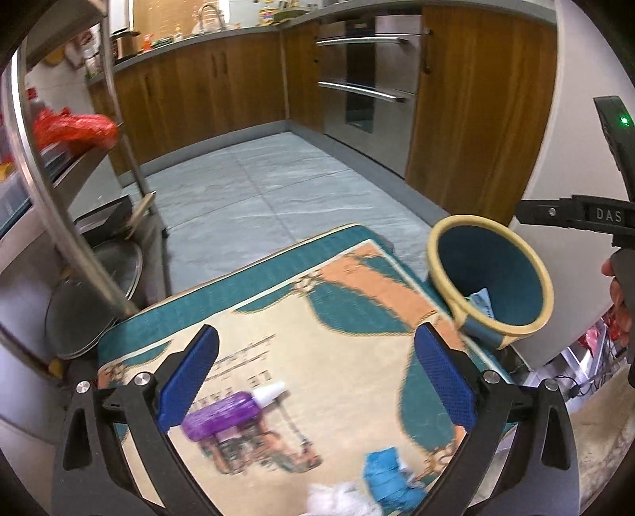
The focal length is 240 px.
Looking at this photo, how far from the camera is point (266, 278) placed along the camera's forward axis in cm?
35.2

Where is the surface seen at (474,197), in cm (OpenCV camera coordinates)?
(44.8, -17.5, 56.2)

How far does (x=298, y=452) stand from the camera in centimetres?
19.3

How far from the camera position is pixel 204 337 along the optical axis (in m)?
0.10

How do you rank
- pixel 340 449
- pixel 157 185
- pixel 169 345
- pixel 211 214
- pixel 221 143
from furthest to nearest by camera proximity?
pixel 221 143
pixel 157 185
pixel 211 214
pixel 169 345
pixel 340 449

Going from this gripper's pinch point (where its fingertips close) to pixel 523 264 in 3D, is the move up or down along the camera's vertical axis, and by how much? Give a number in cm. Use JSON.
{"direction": "up", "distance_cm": 2.8}

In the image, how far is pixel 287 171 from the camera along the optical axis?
3.562 ft

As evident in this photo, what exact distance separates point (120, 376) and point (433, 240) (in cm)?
51.3

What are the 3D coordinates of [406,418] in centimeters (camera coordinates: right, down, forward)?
(10.0, 17.1, 21.0)

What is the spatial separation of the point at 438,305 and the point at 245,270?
0.29 m

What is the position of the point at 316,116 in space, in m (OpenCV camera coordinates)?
(0.010, -0.767, 1.139)

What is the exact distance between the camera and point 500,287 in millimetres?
410

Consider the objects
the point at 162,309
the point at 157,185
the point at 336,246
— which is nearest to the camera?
the point at 162,309

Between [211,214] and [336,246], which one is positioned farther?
[211,214]

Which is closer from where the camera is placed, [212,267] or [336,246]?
[336,246]

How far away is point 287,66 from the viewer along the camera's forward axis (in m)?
1.14

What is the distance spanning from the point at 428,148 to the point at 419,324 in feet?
1.95

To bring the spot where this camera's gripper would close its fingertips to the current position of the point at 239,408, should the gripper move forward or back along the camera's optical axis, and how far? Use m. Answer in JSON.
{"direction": "forward", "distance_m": 0.075}

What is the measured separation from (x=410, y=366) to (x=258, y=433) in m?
0.19

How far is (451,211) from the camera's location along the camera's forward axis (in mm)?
660

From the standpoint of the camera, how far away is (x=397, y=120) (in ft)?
2.28

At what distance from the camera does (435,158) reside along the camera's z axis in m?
0.63

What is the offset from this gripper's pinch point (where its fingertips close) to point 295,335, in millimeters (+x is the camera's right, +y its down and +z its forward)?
(-23, 58, 161)

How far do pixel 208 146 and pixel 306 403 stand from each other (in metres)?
1.55

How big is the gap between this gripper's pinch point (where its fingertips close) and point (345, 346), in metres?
0.17

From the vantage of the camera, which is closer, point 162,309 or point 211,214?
point 162,309

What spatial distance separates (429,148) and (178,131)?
1358 millimetres
